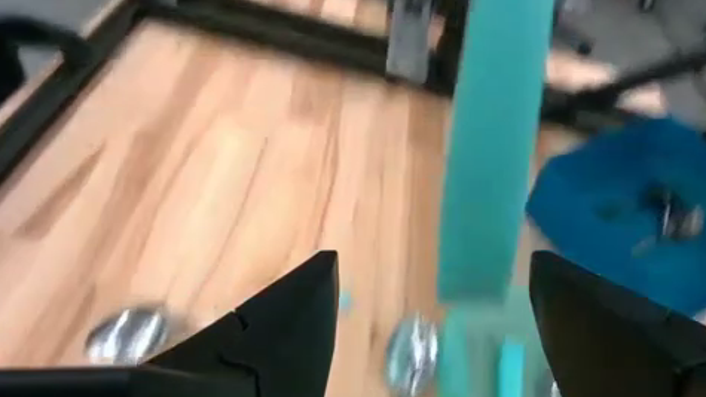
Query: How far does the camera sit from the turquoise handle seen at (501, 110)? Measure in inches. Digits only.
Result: 3.9
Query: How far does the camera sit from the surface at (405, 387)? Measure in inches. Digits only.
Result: 13.4
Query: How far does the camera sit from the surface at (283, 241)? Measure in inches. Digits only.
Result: 15.9
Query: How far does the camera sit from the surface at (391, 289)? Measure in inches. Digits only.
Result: 15.6
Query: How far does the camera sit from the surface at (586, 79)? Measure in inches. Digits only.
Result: 26.9
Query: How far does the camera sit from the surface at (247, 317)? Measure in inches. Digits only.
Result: 2.9
